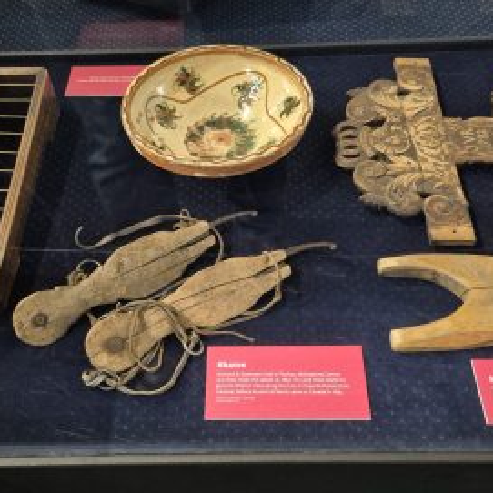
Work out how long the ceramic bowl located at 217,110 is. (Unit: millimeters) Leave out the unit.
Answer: 281
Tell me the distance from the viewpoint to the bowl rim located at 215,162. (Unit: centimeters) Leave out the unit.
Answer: 133.1
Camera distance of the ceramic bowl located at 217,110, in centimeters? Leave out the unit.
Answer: 150.0
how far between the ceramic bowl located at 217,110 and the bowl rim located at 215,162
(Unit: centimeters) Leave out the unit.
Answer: 19.3
